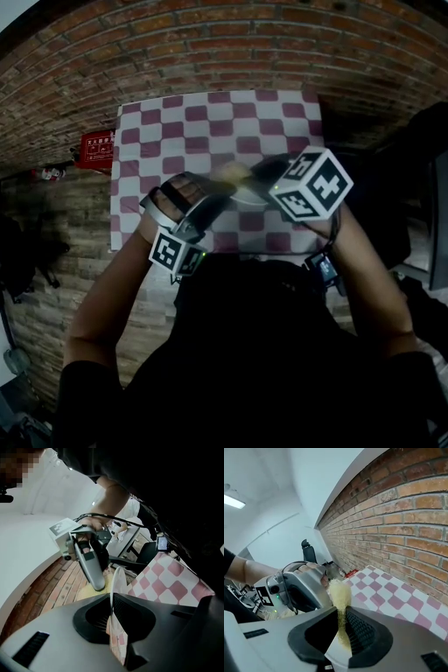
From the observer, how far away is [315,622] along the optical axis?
6.1cm

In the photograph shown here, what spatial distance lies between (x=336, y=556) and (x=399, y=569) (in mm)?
1727

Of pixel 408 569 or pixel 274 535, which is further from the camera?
pixel 274 535

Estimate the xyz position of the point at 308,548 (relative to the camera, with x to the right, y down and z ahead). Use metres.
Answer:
(-0.648, -0.274, 1.865)

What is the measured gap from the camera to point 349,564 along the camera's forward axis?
1409 mm

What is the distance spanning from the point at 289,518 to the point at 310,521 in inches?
28.26

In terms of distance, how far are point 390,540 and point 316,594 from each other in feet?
1.61

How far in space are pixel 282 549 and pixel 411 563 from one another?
10.262 feet

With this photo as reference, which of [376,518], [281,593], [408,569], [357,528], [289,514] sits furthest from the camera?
[289,514]

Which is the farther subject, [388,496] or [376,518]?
[376,518]

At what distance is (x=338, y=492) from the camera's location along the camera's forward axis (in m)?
0.53

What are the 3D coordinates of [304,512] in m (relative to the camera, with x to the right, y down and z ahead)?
(-1.055, -1.589, 2.459)

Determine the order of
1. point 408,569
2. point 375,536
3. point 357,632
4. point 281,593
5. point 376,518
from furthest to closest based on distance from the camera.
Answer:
point 375,536
point 376,518
point 408,569
point 281,593
point 357,632

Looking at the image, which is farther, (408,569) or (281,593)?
(408,569)

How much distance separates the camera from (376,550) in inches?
22.58

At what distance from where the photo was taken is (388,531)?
0.40m

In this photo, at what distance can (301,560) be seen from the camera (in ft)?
9.08

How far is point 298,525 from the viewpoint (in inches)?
98.51

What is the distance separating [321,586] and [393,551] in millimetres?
485

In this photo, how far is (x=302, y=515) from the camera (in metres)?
2.47

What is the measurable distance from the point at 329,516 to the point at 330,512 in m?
0.11

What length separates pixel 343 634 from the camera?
9.1 cm

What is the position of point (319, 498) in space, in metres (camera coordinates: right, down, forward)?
(-0.183, -0.643, 0.742)
